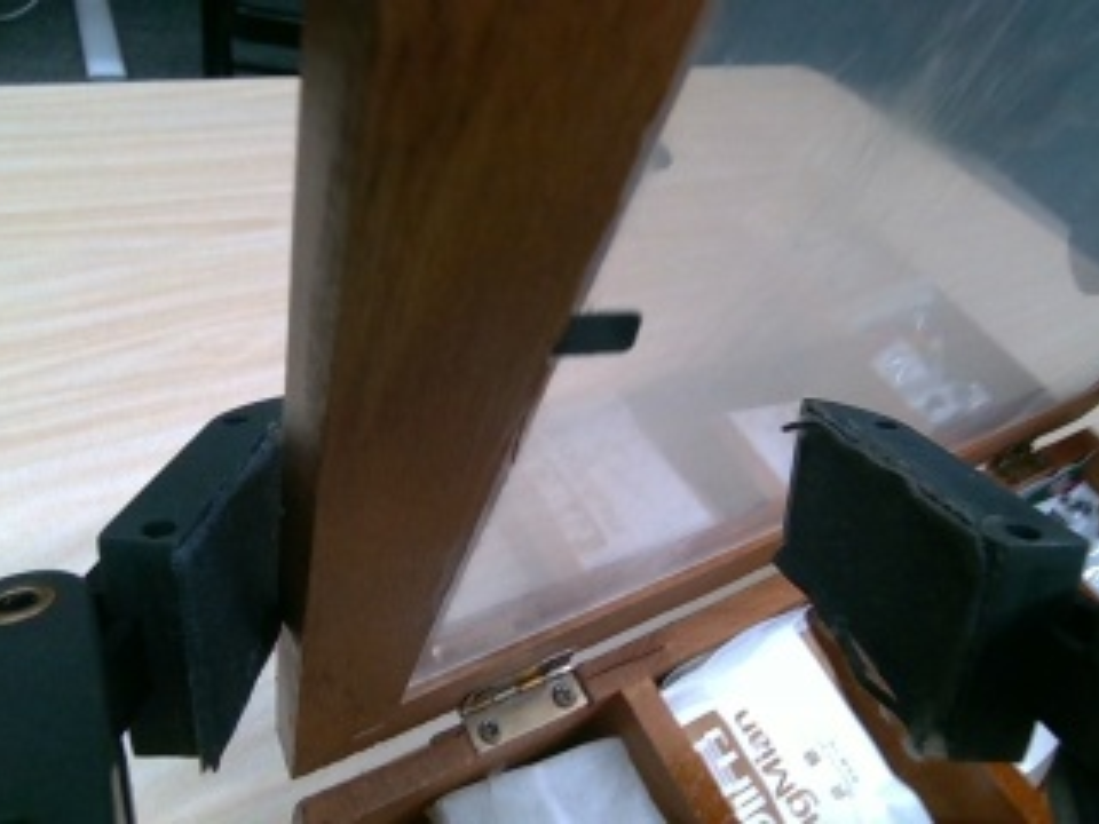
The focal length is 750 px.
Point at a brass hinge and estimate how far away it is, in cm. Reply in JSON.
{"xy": [520, 705], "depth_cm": 13.7}
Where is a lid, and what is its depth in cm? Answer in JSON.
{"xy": [959, 296], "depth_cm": 10.2}
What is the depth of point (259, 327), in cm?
25.4
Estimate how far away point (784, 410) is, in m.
0.100
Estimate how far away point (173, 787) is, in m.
0.159
